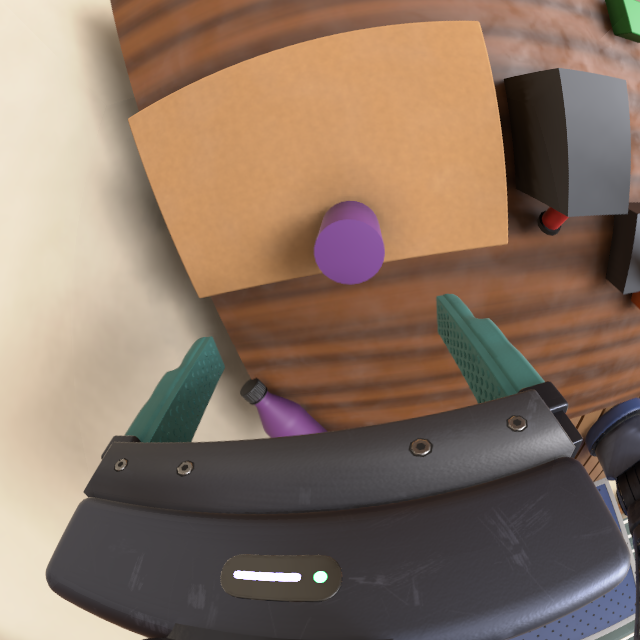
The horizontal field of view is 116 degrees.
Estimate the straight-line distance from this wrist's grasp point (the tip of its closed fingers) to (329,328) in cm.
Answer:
21.7

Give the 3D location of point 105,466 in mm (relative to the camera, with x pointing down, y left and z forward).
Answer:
(38, 56, 63)

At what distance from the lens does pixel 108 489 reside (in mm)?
56

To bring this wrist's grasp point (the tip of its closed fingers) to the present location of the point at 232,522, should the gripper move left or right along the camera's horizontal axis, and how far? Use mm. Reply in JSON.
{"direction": "left", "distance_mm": 17}

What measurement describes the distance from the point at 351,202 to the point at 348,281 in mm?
61

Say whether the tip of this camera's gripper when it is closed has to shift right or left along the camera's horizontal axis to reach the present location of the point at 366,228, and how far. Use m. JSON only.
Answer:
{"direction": "right", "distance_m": 0.026}

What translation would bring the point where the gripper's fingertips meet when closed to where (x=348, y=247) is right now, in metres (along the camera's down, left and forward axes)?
(-0.051, -0.015, 0.037)

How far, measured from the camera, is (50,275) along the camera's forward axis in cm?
25.7

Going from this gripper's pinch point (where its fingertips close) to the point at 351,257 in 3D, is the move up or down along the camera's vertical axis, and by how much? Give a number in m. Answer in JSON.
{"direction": "up", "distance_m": 0.045}

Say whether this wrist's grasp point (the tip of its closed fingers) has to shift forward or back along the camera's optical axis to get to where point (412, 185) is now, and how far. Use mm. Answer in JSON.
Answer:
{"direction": "forward", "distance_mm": 57}

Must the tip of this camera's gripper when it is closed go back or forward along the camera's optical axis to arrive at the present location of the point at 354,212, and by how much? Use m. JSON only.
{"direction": "forward", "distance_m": 0.041}

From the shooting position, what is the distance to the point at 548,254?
28.3 centimetres

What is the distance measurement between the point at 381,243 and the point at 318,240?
0.127ft

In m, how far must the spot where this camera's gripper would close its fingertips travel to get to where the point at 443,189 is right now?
0.15

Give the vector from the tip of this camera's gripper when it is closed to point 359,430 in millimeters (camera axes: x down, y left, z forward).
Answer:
(16, -6, -89)

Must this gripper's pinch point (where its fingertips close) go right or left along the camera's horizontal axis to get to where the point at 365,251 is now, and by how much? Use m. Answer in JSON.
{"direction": "right", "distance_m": 0.026}

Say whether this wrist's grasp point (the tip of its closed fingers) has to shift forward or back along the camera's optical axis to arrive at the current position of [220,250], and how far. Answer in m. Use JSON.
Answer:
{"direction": "forward", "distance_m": 0.102}

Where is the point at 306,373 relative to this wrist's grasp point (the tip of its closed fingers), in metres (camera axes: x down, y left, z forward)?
(0.064, 0.020, 0.263)

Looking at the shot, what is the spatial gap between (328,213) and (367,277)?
0.06m

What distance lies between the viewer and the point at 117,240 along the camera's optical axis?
36.8 centimetres
